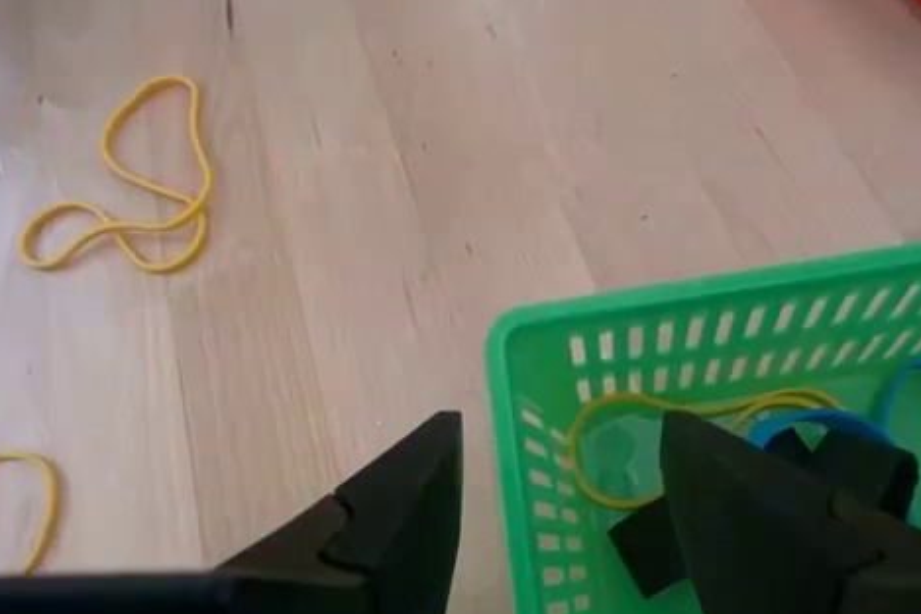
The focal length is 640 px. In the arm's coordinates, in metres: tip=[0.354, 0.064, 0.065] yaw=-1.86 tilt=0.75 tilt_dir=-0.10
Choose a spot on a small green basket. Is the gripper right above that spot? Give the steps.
Small green basket: at (533, 356)
Spot straight below the gripper: (593, 494)
Offset right in the picture ≈ -0.011 m
Offset up in the picture ≈ 0.027 m
Picture right, in the arm's axes = (cos(yaw), sin(yaw)) = (cos(-1.86), sin(-1.86)) = (-0.285, -0.958)
Picture up, in the arm's axes = (-sin(yaw), cos(yaw)) = (0.958, -0.285)
Move = offset right × picture right + offset up × picture up = -0.011 × (-0.285, -0.958) + 0.027 × (0.958, -0.285) = (0.029, 0.003) m
Goal = tip + move = (0.354, 0.064) + (0.029, 0.003) = (0.383, 0.067) m
Length of the move = √(0.029² + 0.003²) = 0.029 m
Lined up (within 0.02 m)? 0.029 ≥ 0.02, so no
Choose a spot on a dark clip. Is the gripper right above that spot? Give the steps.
Dark clip: at (847, 473)
Spot straight below the gripper: (593, 494)
Offset right in the picture ≈ 0.061 m
Offset up in the picture ≈ 0.001 m
Picture right, in the arm's axes = (cos(yaw), sin(yaw)) = (cos(-1.86), sin(-1.86)) = (-0.285, -0.958)
Picture up, in the arm's axes = (-sin(yaw), cos(yaw)) = (0.958, -0.285)
Move = offset right × picture right + offset up × picture up = 0.061 × (-0.285, -0.958) + 0.001 × (0.958, -0.285) = (-0.016, -0.059) m
Goal = tip + move = (0.354, 0.064) + (-0.016, -0.059) = (0.338, 0.005) m
Length of the move = √((-0.016)² + (-0.059)²) = 0.061 m
Lined up (within 0.02 m)? 0.061 ≥ 0.02, so no
